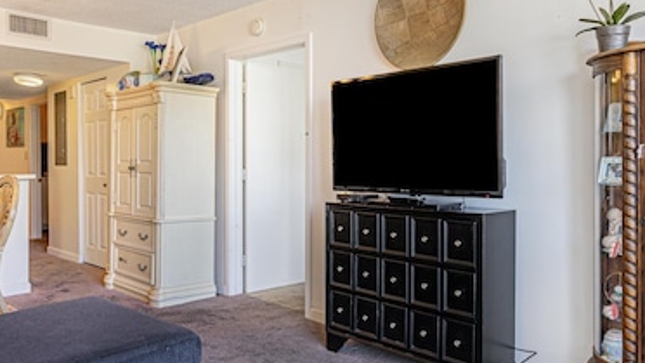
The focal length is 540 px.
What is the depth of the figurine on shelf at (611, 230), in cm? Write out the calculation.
Opposite edges: (612, 207), (611, 258)
True size ≈ 22.2 cm
Size in the image = √((612 - 611)² + (258 - 207)²) = 51 px
Distance from the camera = focal length × true size / size in the image = 540 × 22.2 / 51 = 235.1 cm
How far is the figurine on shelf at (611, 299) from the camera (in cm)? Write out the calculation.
Opposite edges: (613, 272), (612, 321)
True size ≈ 21.5 cm
Size in the image = √((613 - 612)² + (321 - 272)²) = 49 px
Distance from the camera = focal length × true size / size in the image = 540 × 21.5 / 49 = 236.9 cm
